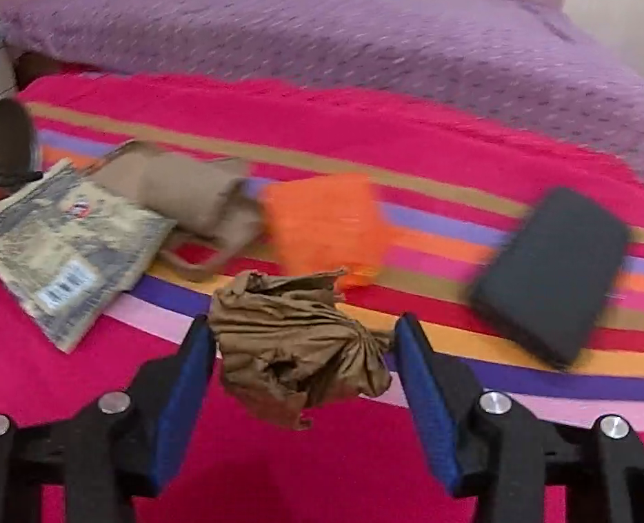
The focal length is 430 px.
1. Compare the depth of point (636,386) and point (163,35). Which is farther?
point (163,35)
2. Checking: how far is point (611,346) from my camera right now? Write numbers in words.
twenty centimetres
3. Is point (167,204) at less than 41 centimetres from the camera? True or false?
true
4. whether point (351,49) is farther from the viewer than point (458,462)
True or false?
true
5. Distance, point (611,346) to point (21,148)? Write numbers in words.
forty-four centimetres
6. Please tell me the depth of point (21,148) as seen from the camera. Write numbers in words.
twenty-seven centimetres
